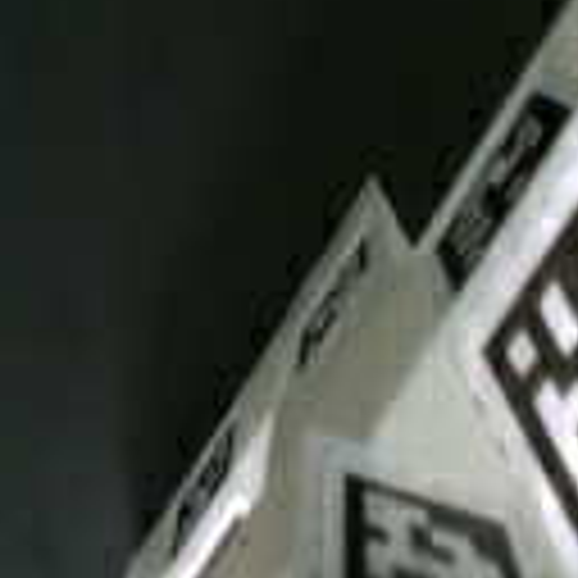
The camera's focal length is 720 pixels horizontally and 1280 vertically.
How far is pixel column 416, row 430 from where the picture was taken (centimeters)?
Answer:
Approximately 8.9 centimeters.
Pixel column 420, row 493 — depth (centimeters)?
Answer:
Its depth is about 8.5 centimeters.
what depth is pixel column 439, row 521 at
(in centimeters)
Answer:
8.2 centimeters.
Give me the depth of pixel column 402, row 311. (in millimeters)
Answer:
The camera is 102 millimeters from pixel column 402, row 311.
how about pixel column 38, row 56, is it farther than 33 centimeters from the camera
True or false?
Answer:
False.
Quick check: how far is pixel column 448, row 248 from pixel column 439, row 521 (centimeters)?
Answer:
Best guess: 2.6 centimeters.
